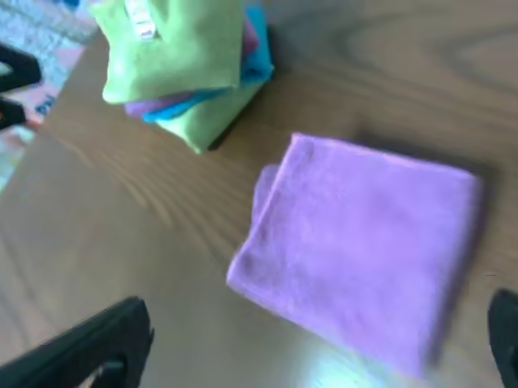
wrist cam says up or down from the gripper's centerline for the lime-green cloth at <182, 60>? up
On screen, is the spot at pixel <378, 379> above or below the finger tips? Below
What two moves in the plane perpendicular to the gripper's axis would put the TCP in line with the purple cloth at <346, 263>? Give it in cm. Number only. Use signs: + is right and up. 2.3, -6.8
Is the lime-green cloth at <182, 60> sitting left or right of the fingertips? left
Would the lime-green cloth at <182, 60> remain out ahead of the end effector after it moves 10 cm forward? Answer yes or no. Yes
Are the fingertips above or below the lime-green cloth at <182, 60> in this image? Below
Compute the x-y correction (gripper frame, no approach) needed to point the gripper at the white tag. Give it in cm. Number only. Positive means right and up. -17.0, 6.9
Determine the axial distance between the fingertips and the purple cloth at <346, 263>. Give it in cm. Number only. 12.0
